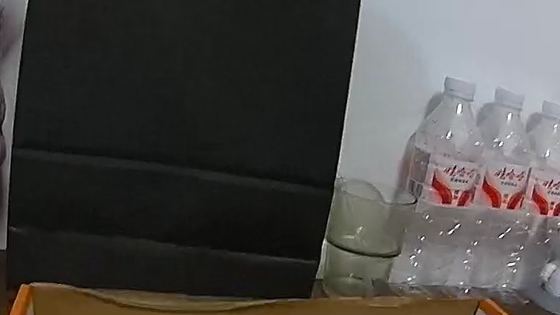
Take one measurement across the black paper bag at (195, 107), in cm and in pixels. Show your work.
Physical size ≈ 24.6 cm
Endpoints: (18, 88), (342, 123)
Apparent size = √((342 − 18)² + (123 − 88)²) = 326 px
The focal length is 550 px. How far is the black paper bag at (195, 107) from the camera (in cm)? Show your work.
Distance from the camera = focal length × physical size / apparent size = 550 × 24.6 / 326 = 41.5 cm
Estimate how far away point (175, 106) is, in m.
0.406
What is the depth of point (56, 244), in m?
0.428
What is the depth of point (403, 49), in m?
0.501
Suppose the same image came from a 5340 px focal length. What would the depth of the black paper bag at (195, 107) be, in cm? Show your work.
Distance from the camera = focal length × physical size / apparent size = 5340 × 24.6 / 326 = 403.0 cm
